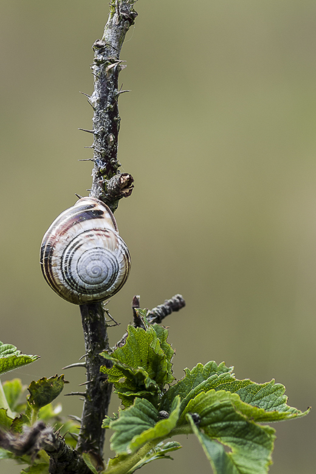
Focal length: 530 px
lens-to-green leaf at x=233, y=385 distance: 0.097 meters
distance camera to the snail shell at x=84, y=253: 0.118 meters
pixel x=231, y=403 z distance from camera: 0.085 meters
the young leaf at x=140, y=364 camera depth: 0.099 meters
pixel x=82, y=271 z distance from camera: 0.117 meters
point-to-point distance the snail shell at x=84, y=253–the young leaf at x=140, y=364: 0.030 meters
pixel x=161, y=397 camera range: 0.098 meters
